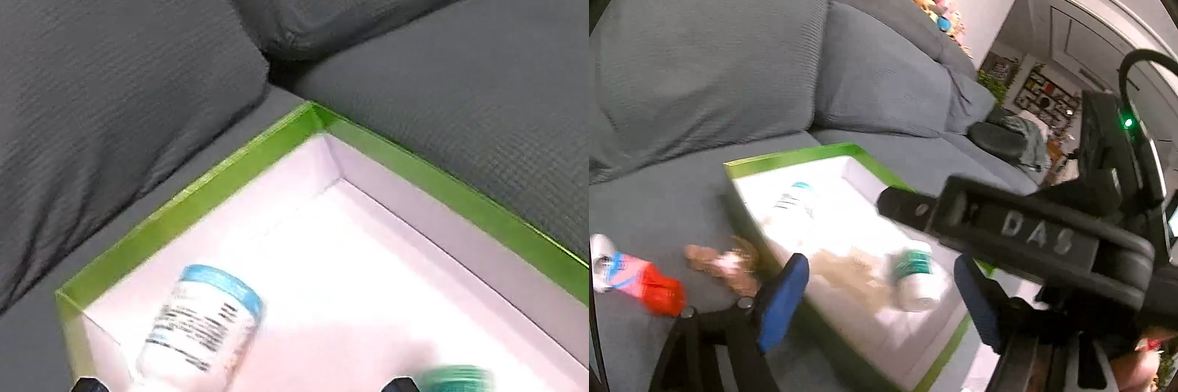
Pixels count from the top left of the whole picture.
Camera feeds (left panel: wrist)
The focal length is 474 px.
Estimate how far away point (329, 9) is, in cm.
41.4
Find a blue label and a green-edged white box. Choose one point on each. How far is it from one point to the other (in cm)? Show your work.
Blue label: at (200, 335), depth ≈ 23.3 cm
Green-edged white box: at (497, 263), depth ≈ 19.9 cm
Difference across the image ≈ 14.5 cm
Depth difference = 23.3 - 19.9 = 3.4 cm
Straight-line distance = sqrt(difference across the image^2 + depth difference^2) = sqrt(14.5^2 + 3.4^2) = 14.9 cm
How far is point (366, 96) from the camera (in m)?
0.393
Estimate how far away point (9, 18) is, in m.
0.326
